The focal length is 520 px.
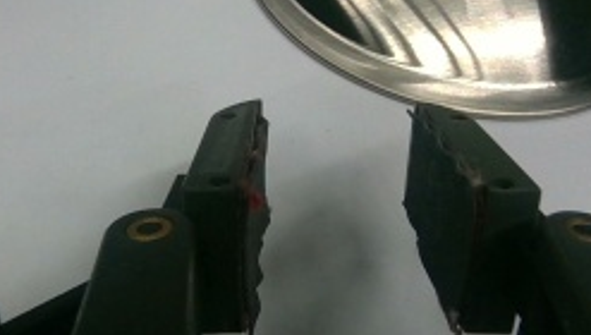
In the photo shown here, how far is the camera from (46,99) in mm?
134

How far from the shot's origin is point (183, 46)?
0.481 feet

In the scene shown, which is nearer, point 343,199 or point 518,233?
point 518,233

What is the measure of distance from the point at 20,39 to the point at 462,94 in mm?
125

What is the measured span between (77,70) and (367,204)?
0.280ft

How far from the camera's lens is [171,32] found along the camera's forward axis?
0.15 m

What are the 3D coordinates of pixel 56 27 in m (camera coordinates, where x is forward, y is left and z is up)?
(0.147, 0.070, 0.041)

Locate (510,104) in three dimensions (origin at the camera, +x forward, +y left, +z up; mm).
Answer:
(141, -59, 17)

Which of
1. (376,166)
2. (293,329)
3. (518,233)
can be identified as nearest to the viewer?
(518,233)

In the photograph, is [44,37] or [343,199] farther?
[44,37]

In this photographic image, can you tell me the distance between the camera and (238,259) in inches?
2.83

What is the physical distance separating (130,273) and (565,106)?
0.13 meters

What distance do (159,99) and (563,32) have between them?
0.396 feet

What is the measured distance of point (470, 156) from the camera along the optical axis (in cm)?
7.5

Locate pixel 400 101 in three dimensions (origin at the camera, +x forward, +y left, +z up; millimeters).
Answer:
(142, -29, 18)

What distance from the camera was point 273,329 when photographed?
108 mm

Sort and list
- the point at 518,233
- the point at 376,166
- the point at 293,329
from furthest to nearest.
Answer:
the point at 376,166
the point at 293,329
the point at 518,233

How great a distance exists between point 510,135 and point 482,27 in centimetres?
3.6

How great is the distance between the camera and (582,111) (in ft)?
0.47

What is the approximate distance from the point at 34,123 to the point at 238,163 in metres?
0.08

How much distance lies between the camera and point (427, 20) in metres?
0.15

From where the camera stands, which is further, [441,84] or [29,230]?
[441,84]

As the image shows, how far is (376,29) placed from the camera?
0.488 ft
